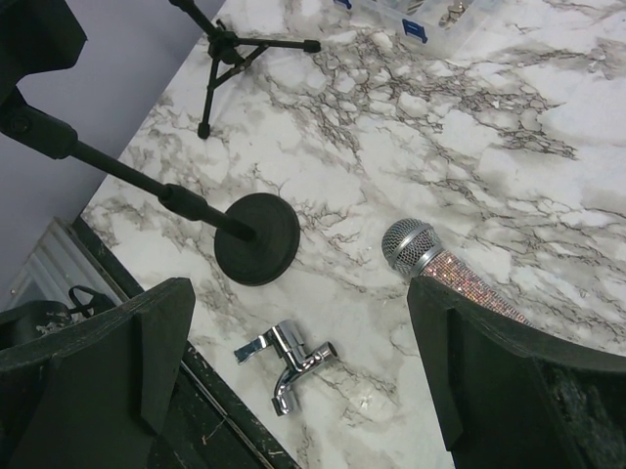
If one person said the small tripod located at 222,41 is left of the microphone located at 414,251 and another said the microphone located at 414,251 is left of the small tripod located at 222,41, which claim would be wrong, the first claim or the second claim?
the second claim
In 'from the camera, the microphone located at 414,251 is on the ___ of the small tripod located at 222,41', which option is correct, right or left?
right
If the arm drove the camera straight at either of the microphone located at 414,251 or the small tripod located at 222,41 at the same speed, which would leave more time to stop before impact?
the small tripod
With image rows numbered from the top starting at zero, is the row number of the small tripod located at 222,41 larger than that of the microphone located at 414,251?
no
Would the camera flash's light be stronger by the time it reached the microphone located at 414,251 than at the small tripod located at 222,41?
yes
